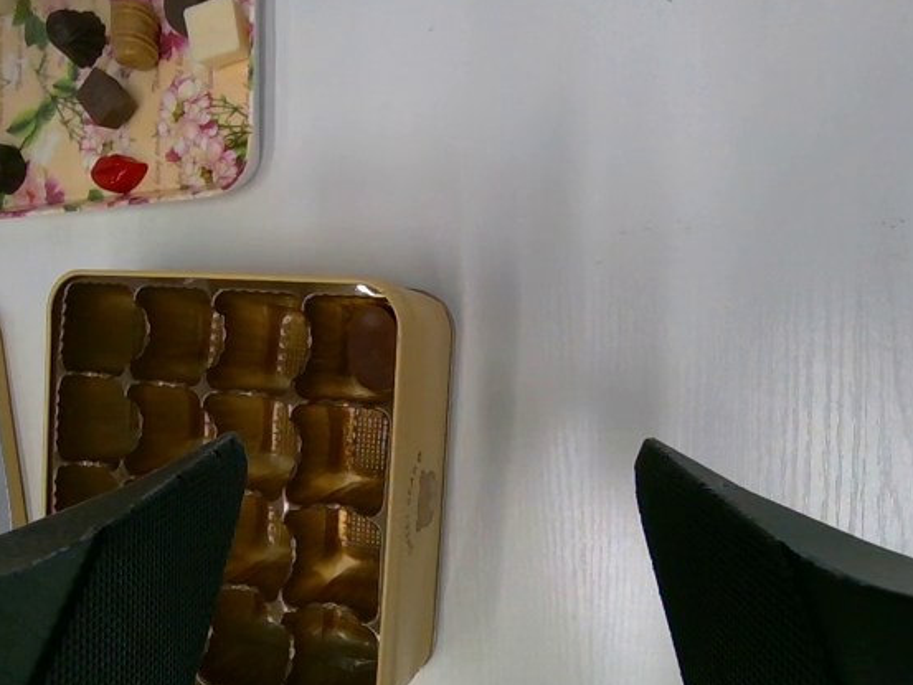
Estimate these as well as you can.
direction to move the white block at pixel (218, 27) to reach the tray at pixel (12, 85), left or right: left
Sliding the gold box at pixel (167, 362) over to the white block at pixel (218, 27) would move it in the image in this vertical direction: up.
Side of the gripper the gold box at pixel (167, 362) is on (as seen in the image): left
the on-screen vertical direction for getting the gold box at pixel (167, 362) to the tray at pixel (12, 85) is up
